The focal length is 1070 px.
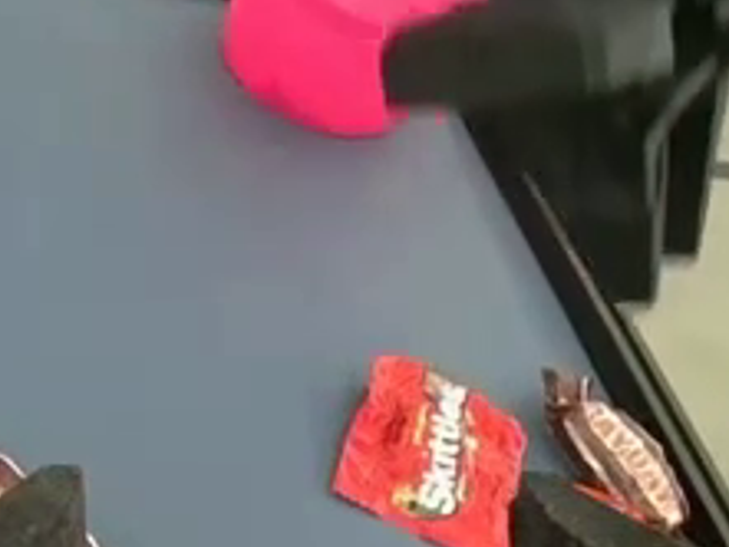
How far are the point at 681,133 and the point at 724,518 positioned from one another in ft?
0.668

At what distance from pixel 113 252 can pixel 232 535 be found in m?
0.133

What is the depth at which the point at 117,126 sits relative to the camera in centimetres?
48.7

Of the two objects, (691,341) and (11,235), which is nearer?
(11,235)

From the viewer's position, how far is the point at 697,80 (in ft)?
1.081

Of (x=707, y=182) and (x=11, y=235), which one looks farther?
(x=11, y=235)

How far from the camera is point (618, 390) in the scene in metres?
0.515

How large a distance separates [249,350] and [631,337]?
0.652 feet

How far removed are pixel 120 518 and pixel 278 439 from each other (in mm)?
77

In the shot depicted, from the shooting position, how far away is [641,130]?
11.41 inches

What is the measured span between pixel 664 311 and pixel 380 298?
1787mm

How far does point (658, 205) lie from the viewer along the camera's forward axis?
0.309 m

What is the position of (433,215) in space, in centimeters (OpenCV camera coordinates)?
(3.3, -2.9, 55.3)

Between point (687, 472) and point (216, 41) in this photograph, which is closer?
point (687, 472)

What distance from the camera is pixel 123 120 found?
1.612ft

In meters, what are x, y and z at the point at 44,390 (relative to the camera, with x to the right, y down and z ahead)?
(-0.115, 0.042, 0.369)

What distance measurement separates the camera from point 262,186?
0.506 meters

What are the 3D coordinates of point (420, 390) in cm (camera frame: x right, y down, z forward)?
(2.1, 4.8, 43.9)

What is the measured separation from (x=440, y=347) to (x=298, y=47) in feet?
0.525

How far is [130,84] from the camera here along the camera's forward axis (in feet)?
1.684

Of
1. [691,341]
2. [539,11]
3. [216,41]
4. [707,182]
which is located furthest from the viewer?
[691,341]

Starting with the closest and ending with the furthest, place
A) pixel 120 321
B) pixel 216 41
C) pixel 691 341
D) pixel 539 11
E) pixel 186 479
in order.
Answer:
pixel 539 11, pixel 186 479, pixel 120 321, pixel 216 41, pixel 691 341

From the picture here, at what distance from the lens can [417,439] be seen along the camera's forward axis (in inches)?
16.73
